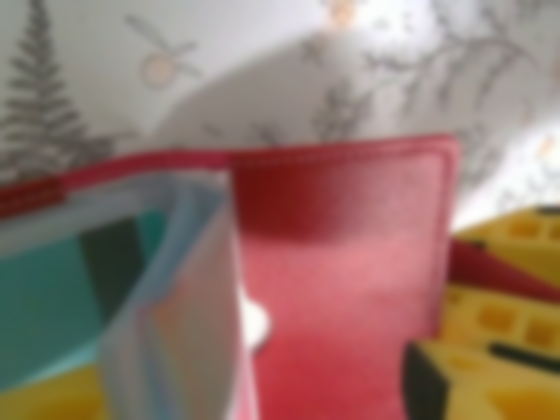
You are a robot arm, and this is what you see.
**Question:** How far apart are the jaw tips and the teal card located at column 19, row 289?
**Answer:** 6.1 cm

